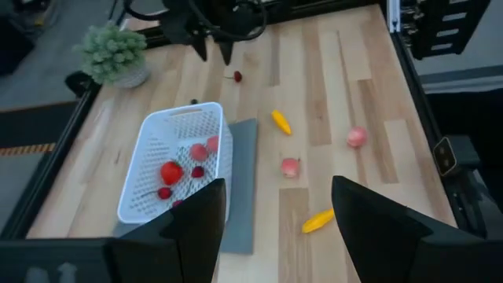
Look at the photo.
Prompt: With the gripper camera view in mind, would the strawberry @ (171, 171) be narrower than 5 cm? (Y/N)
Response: Y.

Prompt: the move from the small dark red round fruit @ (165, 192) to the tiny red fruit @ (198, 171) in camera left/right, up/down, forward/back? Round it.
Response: 6 cm right, 4 cm up, 0 cm forward.

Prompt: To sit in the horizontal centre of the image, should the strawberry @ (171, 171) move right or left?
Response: Right.

